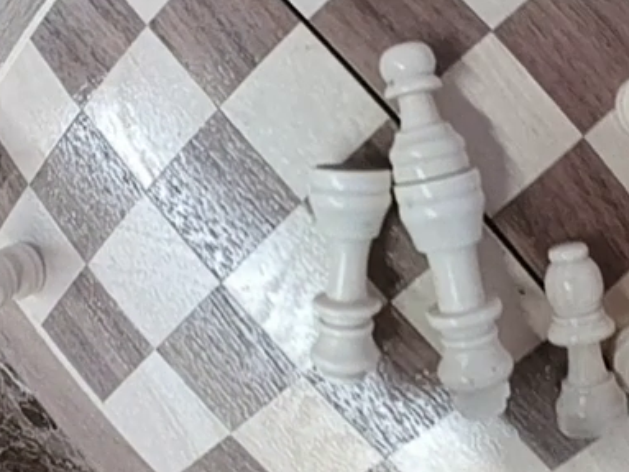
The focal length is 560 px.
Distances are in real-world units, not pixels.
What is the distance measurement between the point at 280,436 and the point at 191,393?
0.088 feet

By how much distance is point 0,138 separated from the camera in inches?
6.03

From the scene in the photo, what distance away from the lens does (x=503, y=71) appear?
114 mm

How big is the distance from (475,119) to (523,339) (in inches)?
2.02

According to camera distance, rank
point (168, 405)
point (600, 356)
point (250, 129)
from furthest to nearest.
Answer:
point (168, 405) > point (250, 129) > point (600, 356)

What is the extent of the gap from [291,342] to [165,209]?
4.6cm

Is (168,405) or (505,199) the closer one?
(505,199)

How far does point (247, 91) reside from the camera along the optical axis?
0.129 metres

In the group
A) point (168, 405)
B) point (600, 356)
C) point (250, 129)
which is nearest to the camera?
point (600, 356)

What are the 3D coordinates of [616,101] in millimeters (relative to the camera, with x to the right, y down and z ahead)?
(64, -29, 106)

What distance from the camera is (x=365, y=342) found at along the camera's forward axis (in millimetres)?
120

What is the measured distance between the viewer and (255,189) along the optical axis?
13.3 cm

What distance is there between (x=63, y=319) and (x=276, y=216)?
7.7cm

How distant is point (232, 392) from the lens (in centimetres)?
14.5

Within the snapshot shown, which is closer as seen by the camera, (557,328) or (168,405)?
(557,328)

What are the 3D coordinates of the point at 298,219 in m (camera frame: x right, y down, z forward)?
(-0.004, -0.004, 0.131)

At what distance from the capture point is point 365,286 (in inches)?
4.69

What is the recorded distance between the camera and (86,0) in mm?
138

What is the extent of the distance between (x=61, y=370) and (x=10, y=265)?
3.7cm

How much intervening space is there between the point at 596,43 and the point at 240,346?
0.112 meters

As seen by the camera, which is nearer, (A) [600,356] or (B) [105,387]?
(A) [600,356]

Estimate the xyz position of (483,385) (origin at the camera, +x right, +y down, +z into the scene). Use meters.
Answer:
(0.035, 0.032, 0.112)

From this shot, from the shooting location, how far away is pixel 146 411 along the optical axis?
154mm
